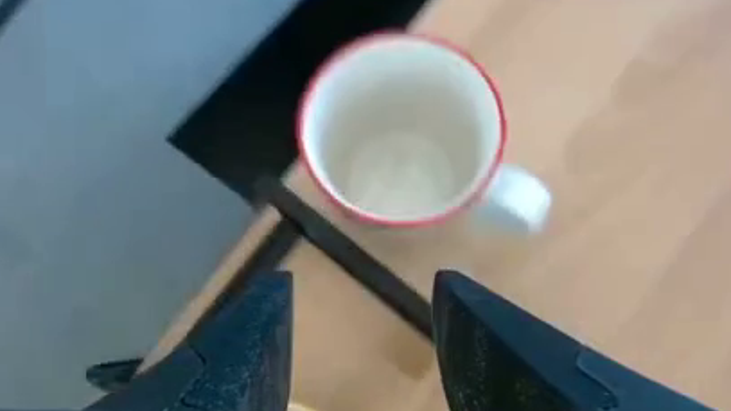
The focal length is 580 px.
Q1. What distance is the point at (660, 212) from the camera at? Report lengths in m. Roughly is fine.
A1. about 0.33 m

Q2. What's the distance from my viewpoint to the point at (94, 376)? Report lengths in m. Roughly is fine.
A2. about 0.44 m

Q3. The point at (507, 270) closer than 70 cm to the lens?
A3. yep

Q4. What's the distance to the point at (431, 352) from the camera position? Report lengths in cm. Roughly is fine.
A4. about 47 cm

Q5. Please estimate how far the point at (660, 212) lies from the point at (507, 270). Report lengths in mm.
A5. about 88 mm

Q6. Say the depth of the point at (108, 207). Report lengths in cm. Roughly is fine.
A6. about 133 cm

